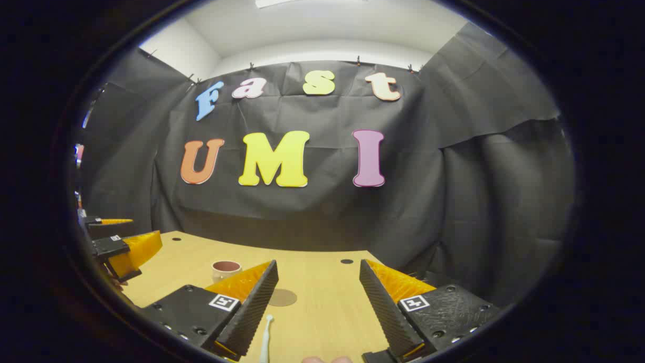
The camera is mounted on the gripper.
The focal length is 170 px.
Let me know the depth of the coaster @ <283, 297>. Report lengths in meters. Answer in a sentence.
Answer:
The z-distance from the camera to the coaster @ <283, 297> is 0.344 meters.
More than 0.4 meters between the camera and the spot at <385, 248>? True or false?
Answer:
True
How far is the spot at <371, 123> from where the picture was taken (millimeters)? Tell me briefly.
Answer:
The spot at <371, 123> is at a depth of 827 millimeters.
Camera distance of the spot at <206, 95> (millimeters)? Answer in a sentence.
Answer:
The z-distance from the camera to the spot at <206, 95> is 961 millimeters.
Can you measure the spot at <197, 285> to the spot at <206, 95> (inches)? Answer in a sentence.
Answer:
A straight line from the spot at <197, 285> to the spot at <206, 95> would be 56.6 inches long.
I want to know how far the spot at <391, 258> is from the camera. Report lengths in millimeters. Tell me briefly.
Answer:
The spot at <391, 258> sits 730 millimeters from the camera.
